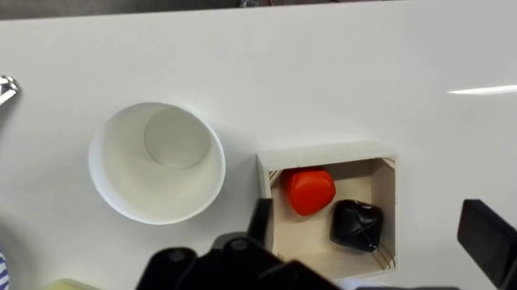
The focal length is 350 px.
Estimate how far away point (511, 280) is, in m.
0.091
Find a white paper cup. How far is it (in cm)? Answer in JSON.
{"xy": [157, 160], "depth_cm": 33.6}
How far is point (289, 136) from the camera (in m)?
0.367
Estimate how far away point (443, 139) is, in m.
0.407
